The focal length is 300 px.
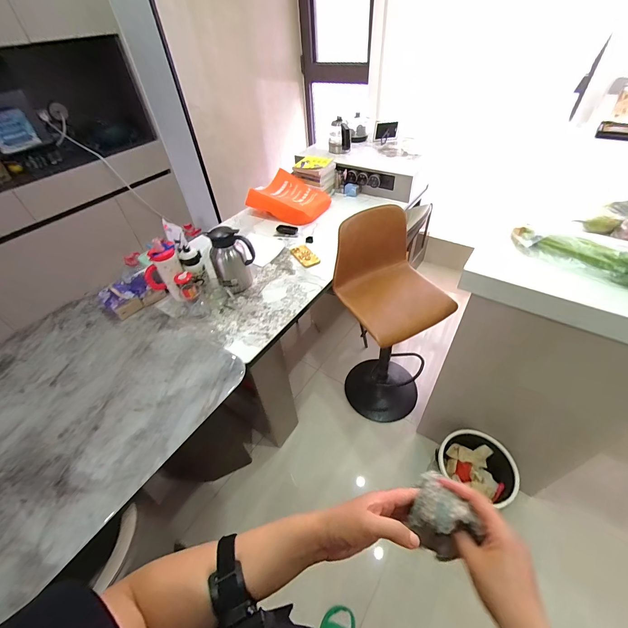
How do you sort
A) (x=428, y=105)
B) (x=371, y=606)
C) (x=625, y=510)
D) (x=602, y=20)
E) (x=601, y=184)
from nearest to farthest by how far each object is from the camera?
(x=371, y=606) < (x=625, y=510) < (x=602, y=20) < (x=601, y=184) < (x=428, y=105)

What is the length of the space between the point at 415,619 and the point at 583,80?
2.608 meters

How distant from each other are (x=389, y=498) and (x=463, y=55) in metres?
2.429

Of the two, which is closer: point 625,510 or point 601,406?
point 601,406

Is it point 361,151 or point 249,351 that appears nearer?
point 249,351

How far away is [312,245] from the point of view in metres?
1.475

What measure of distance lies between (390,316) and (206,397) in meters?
0.734

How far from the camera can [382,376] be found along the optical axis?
162.9cm

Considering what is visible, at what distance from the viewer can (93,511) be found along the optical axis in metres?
0.691

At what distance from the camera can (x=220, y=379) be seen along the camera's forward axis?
948 mm

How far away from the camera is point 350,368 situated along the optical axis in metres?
1.893

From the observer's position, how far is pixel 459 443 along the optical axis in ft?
4.256

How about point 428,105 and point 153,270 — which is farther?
point 428,105

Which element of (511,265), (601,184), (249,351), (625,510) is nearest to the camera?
(511,265)

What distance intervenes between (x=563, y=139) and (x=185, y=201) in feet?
8.341

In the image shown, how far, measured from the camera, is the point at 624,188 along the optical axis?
1686 mm

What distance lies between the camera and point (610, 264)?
2.484ft

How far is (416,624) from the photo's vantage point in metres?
1.096

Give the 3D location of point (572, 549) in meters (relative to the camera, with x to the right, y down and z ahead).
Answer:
(1.084, 0.990, 1.274)

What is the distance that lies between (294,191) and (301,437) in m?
1.366

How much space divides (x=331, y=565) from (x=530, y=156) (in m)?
2.451

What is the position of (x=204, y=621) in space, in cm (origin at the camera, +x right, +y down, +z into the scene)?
(-11.9, 33.5, 33.1)

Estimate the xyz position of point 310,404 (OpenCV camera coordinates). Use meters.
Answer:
(-0.022, 0.513, 1.719)
